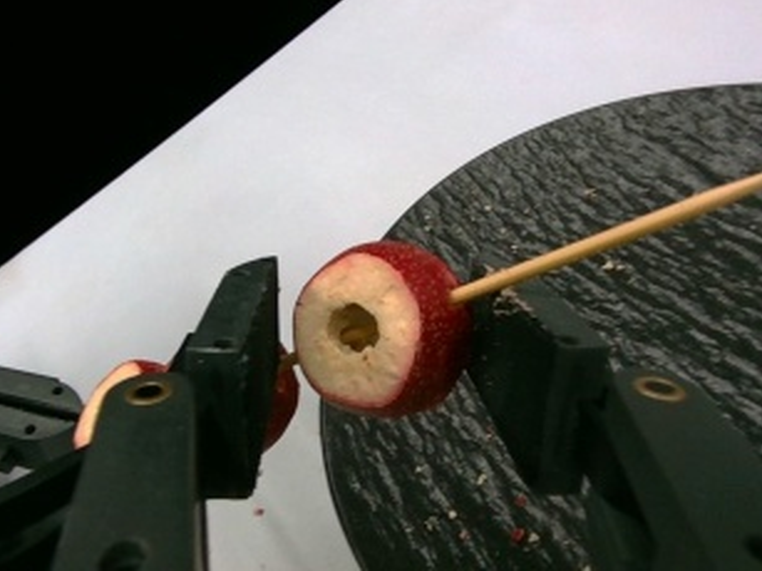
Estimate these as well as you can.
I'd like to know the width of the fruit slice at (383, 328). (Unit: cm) 3.1 centimeters
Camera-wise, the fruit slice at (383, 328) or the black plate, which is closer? the fruit slice
